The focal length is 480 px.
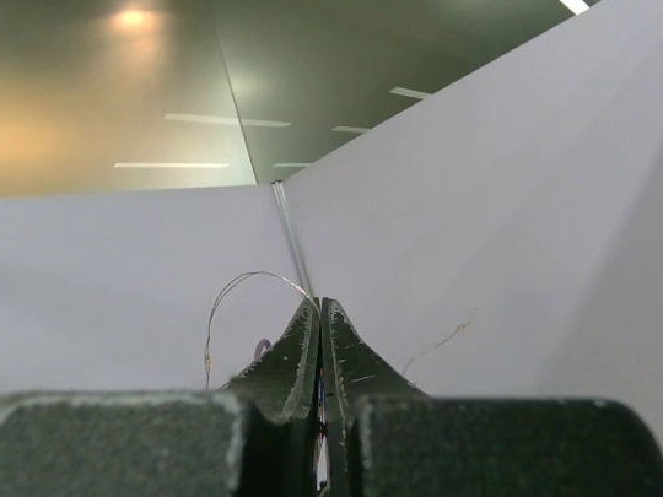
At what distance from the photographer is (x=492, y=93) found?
104.9cm

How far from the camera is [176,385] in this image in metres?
1.136

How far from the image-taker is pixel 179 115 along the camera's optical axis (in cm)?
172.0

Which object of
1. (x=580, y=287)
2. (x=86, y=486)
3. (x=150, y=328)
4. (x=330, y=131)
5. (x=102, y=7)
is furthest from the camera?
(x=330, y=131)

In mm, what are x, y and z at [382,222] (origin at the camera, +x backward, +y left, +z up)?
(-1285, -135, 69)

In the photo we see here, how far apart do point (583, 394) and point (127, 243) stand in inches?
42.50

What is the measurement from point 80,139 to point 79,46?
0.321m

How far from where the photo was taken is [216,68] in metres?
1.884

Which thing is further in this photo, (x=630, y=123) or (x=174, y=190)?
(x=174, y=190)

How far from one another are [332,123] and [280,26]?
41.3 cm

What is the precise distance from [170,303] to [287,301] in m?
0.376

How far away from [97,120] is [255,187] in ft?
1.808

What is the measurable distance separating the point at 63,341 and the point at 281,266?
0.643m

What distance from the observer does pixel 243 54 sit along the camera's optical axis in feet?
6.228

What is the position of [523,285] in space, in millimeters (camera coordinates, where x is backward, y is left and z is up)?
(-1054, -421, -81)

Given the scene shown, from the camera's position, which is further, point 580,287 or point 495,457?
point 580,287

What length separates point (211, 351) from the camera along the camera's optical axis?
1224 millimetres

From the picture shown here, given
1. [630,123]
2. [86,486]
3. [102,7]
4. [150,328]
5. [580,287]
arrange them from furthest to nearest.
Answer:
[102,7] → [150,328] → [580,287] → [630,123] → [86,486]

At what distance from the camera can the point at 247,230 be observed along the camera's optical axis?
1417 mm

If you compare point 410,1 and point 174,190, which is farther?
point 410,1

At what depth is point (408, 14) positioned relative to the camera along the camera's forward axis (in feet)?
5.604

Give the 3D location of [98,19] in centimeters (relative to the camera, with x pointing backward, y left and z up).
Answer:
(-157.6, 77.6, 76.6)

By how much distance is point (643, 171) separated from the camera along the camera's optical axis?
881mm
